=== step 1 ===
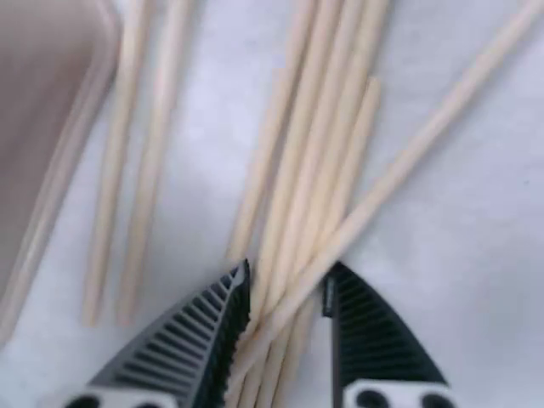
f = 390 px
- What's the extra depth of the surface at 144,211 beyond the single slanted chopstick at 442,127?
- 2.1 centimetres
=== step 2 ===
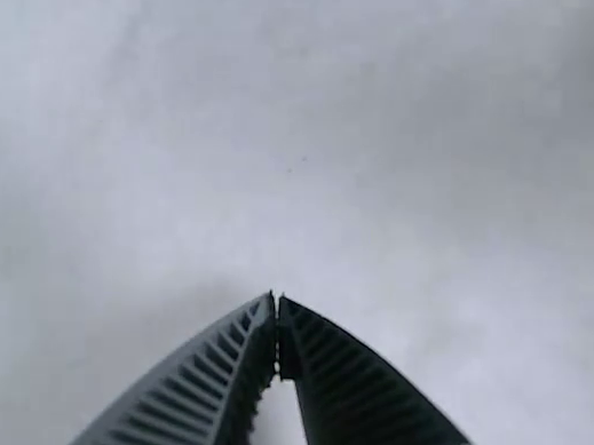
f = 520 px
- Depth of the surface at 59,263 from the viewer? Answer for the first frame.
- 13.8 centimetres
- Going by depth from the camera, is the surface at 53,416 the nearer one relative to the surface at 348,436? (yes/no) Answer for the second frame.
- No
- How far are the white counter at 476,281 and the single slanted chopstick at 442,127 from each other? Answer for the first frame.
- 5.2 centimetres
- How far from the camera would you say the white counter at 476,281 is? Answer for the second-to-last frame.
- 12.2 centimetres
